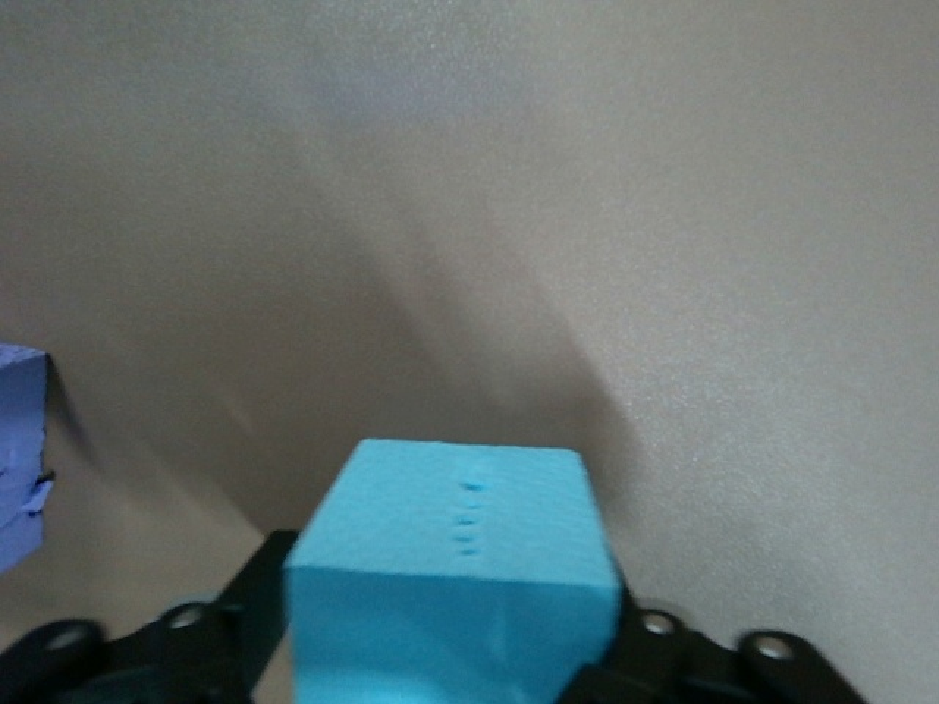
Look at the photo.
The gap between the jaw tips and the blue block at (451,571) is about 0.071 m.
